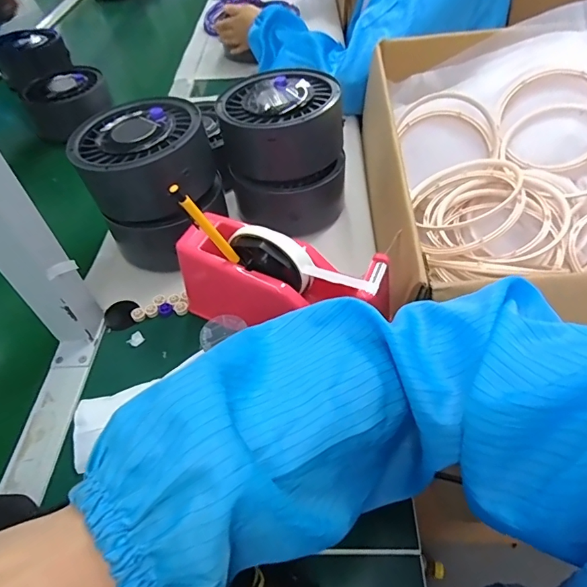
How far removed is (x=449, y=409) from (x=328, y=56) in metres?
0.660

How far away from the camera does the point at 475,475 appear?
0.198 metres

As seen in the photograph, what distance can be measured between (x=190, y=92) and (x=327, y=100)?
474 millimetres

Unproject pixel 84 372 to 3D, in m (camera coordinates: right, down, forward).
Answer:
(-0.206, 0.078, 0.435)

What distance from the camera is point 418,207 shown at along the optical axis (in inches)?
23.09

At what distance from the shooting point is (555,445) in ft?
0.581

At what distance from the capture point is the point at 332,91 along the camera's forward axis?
1.577 ft

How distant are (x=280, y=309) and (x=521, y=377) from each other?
9.25 inches

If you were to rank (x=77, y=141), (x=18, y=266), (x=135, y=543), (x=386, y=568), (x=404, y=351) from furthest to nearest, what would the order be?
(x=77, y=141) → (x=18, y=266) → (x=386, y=568) → (x=404, y=351) → (x=135, y=543)

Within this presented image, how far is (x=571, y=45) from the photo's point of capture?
23.37 inches

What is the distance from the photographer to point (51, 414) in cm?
40.6

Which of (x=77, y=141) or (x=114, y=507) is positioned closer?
(x=114, y=507)

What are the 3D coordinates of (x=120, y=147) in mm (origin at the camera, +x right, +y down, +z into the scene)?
(-173, -146, 441)

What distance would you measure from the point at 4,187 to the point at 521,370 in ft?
1.199

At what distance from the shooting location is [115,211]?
461mm

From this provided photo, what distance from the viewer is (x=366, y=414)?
0.226 m

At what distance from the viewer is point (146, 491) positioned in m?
0.166

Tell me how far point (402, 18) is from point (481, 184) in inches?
12.01

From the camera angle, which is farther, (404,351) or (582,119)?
(582,119)

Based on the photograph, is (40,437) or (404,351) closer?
(404,351)

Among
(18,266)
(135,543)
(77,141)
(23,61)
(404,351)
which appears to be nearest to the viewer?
(135,543)

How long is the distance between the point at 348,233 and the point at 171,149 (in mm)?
231

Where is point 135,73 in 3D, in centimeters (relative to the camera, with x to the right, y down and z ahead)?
(-63.4, -88.3, 176.7)
